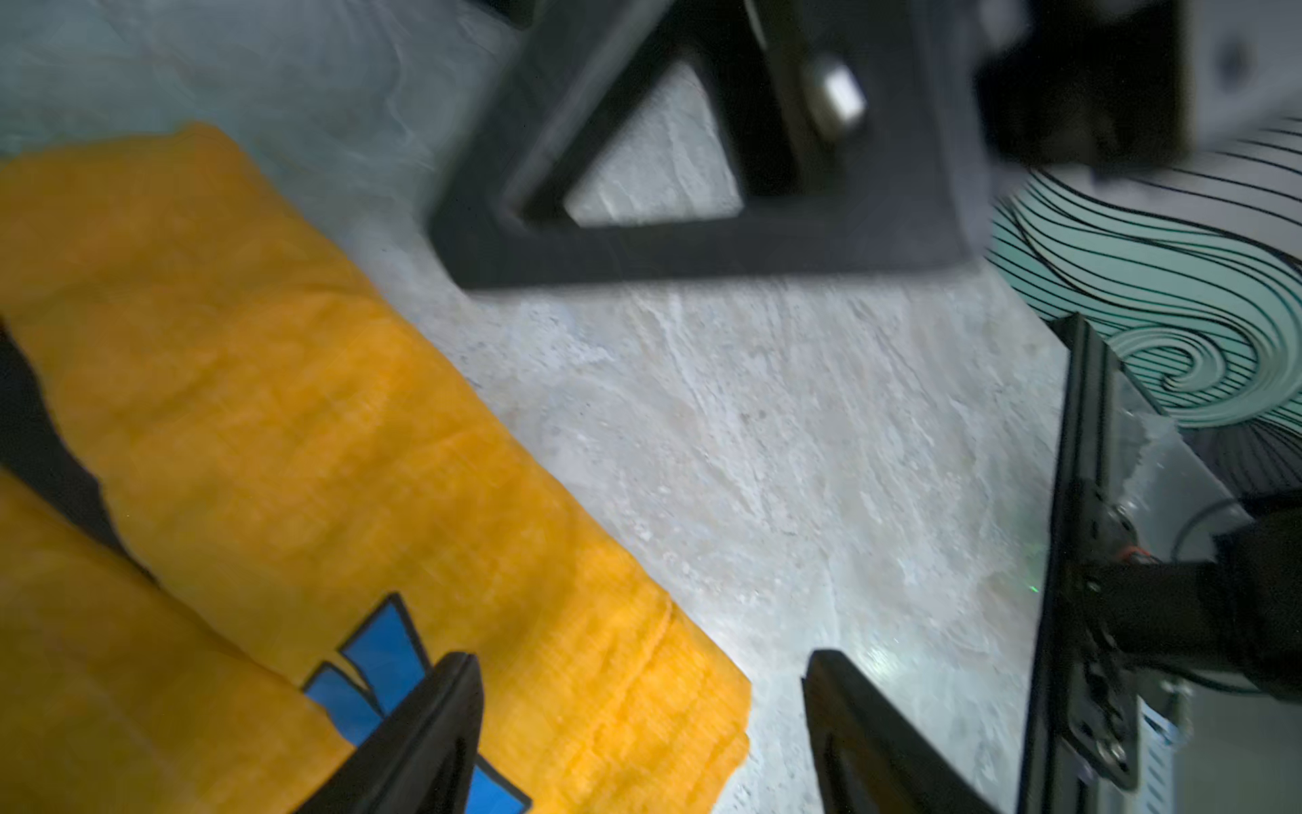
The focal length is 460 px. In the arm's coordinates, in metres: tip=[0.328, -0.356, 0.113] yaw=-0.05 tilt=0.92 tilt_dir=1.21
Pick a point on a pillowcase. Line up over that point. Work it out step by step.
Pillowcase: pixel (317, 436)
Going straight down, the gripper lands at: (577, 650)
Gap right in the image ≈ -0.084 m
Gap up in the image ≈ 0.057 m
Image right, in the arm's axes = (cos(yaw), sin(yaw)) = (cos(-0.05), sin(-0.05)) = (0.999, -0.050)
Image up, in the arm's axes = (-sin(yaw), cos(yaw)) = (0.050, 0.999)
Move = gap right × image right + gap up × image up = -0.084 × (0.999, -0.050) + 0.057 × (0.050, 0.999) = (-0.081, 0.061) m
Goal = tip + move = (0.328, -0.356) + (-0.081, 0.061) = (0.247, -0.295) m
Length of the move = √((-0.081)² + 0.061²) = 0.101 m
Lined up before the move (within 0.02 m)? 0.101 ≥ 0.02, so no
